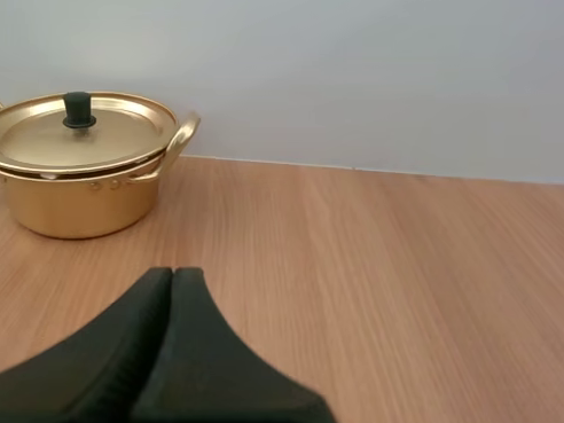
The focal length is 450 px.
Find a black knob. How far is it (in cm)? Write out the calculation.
Pixel: (78, 110)
Endpoints: (79, 92), (79, 128)
Span in the image = 128 - 92 = 36 px
Physical span ≈ 3.1 cm
Distance = focal length · physical span / span in the image = 450 · 3.1 / 36 = 38.8 cm
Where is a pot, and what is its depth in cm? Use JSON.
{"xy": [85, 204], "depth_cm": 33.9}
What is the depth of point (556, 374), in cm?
27.6
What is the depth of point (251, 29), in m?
0.438
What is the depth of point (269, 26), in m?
0.436
